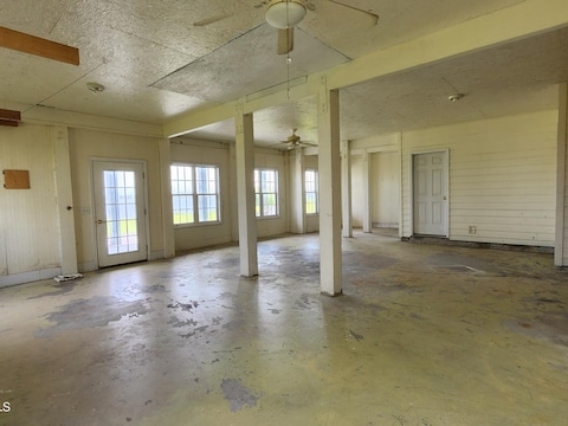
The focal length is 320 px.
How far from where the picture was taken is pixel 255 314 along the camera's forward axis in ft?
11.2

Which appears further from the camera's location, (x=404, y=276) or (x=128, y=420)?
(x=404, y=276)

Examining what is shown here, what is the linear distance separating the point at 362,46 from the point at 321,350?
2897 millimetres

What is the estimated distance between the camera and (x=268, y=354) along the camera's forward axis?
8.39 feet

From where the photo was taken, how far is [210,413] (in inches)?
74.9

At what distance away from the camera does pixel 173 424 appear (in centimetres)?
183

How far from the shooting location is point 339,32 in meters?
2.84

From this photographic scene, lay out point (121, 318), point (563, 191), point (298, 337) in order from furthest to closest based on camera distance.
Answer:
point (563, 191), point (121, 318), point (298, 337)

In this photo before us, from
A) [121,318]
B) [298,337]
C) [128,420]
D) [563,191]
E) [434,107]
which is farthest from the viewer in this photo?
[434,107]

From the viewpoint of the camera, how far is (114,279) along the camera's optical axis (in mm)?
5185

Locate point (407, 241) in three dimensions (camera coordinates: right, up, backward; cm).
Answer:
(311, -72, -772)

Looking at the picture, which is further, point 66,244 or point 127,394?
point 66,244

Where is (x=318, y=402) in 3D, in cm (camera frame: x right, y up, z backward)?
(22, -117, -194)

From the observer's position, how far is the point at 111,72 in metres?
3.81

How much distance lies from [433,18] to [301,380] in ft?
10.1

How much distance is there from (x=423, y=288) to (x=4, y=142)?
6467 millimetres

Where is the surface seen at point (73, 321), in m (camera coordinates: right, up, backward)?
(-2.22, -1.15, -3.46)

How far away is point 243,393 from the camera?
6.81 feet

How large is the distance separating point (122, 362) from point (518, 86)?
19.5 feet

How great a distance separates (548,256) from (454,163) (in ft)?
8.34

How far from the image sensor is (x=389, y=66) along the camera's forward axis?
10.4 ft

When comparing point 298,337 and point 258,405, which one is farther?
point 298,337

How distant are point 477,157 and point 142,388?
23.5ft
